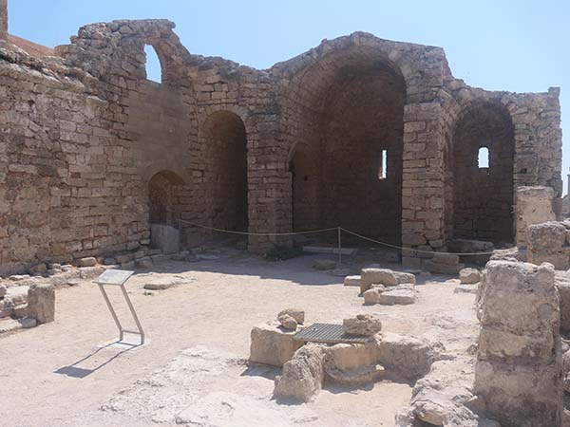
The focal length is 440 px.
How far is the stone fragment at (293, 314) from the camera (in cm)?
524.8
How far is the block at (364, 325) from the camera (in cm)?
413.8
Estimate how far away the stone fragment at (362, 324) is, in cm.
413.8
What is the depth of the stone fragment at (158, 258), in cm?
1190.1
